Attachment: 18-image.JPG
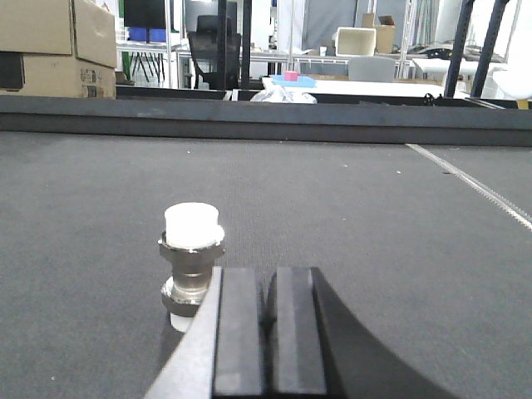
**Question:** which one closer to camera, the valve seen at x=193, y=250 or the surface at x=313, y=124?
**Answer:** The valve seen at x=193, y=250

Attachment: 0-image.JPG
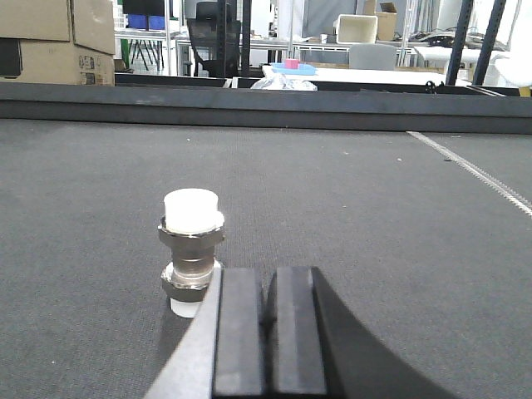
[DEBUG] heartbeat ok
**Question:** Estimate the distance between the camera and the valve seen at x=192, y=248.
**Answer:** 12.1 inches

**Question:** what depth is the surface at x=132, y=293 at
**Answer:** 13.6 inches

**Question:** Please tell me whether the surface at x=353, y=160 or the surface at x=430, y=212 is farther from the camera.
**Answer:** The surface at x=353, y=160

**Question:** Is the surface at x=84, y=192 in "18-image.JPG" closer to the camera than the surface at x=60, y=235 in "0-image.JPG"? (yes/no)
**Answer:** No

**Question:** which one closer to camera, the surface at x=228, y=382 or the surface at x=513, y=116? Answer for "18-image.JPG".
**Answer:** The surface at x=228, y=382

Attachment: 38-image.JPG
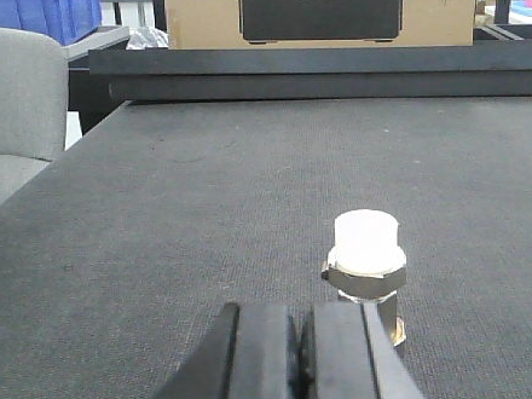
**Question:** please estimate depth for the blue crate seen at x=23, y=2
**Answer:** 55.5 inches

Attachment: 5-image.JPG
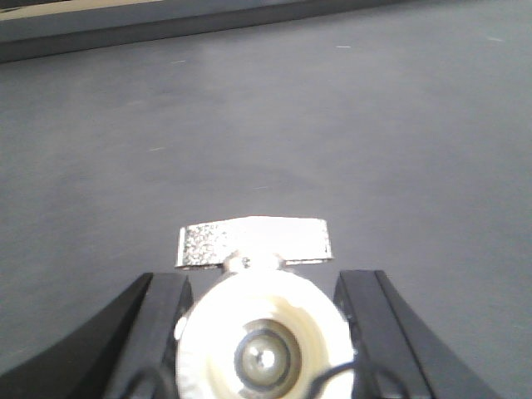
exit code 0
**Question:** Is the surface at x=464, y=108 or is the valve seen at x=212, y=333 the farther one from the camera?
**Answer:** The surface at x=464, y=108

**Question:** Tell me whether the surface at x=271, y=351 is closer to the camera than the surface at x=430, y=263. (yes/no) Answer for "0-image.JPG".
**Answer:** Yes

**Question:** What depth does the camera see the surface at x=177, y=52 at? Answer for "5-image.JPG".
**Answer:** 31.7 inches

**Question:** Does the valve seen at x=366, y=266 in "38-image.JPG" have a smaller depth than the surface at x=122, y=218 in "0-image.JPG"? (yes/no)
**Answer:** Yes

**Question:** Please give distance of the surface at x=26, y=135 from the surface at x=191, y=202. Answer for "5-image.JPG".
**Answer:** 12.2 inches

